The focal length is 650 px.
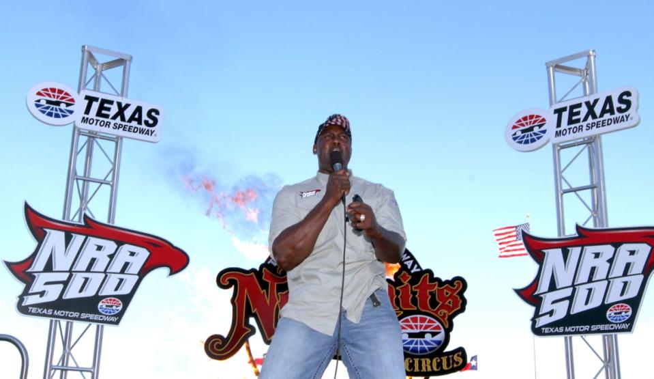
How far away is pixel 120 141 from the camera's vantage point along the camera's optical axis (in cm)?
970

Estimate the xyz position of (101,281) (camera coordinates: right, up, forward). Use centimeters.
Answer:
(-324, -132, 938)

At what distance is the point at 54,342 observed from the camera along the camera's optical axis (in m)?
8.77

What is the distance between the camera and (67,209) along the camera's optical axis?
30.3 ft

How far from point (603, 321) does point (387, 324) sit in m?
7.38

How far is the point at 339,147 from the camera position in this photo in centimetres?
304

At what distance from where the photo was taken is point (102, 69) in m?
9.95

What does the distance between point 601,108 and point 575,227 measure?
1740mm

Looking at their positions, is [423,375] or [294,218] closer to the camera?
[294,218]

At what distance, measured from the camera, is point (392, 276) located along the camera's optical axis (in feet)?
32.1

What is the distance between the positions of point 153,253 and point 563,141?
6.33m

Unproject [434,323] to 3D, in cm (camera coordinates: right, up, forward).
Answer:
(157, -195, 952)

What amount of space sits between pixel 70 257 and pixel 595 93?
792cm

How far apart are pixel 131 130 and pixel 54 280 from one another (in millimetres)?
2408

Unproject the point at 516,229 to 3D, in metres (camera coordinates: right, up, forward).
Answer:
(4.25, -0.89, 14.62)

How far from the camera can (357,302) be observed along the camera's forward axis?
2.67m

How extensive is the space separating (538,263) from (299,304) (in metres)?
7.73

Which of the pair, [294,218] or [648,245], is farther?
[648,245]

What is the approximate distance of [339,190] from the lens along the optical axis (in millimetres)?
2664

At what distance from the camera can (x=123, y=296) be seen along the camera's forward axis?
9.49m
